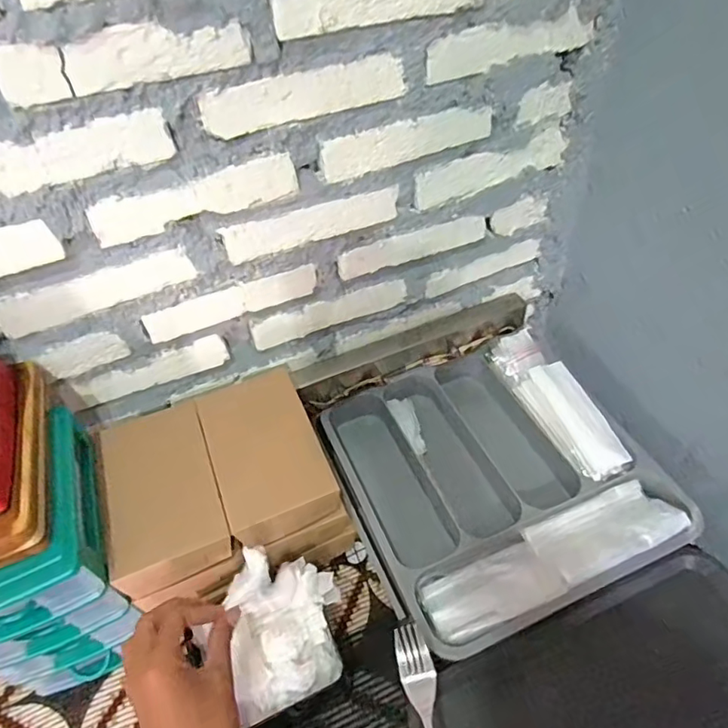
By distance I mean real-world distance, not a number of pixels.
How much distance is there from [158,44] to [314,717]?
593 millimetres

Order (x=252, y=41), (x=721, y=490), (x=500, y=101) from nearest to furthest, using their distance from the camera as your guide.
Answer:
1. (x=252, y=41)
2. (x=500, y=101)
3. (x=721, y=490)

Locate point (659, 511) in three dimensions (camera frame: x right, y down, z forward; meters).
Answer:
(0.315, 0.157, 0.576)

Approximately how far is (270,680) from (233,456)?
0.21 meters

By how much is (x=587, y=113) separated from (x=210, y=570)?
626 mm

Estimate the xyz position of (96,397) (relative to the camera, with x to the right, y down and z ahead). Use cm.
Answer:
(-30.6, 3.8, 62.0)

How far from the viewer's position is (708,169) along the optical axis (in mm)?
528

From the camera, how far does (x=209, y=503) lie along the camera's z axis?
52.9 cm

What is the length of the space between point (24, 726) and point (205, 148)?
0.59m

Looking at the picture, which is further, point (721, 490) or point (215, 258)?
point (721, 490)

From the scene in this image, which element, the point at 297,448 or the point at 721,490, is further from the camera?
the point at 721,490

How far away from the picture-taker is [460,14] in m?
0.49

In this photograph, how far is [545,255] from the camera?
2.443 feet

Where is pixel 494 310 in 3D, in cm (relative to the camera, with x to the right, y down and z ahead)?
(18.4, -7.6, 76.3)

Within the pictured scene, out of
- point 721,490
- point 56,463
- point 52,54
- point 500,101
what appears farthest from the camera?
point 721,490

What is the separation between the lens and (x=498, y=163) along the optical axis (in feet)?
2.01

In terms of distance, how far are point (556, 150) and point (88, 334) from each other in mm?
560

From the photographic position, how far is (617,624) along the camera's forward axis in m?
0.55

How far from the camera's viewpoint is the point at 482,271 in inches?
28.87

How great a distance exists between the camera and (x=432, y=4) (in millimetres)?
475

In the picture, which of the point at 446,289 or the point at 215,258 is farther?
the point at 446,289

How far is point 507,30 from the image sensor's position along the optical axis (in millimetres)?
518

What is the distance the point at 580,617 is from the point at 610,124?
0.53 meters
